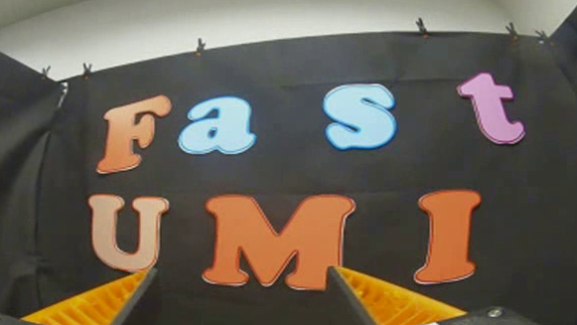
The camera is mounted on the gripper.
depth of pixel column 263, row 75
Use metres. ~0.903 m
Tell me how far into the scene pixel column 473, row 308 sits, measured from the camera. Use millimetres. ~600 mm
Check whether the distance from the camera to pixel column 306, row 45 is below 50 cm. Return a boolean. false
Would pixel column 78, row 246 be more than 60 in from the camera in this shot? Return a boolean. false
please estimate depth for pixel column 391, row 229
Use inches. ~27.7 in
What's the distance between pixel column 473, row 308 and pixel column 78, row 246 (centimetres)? ~110.5 cm
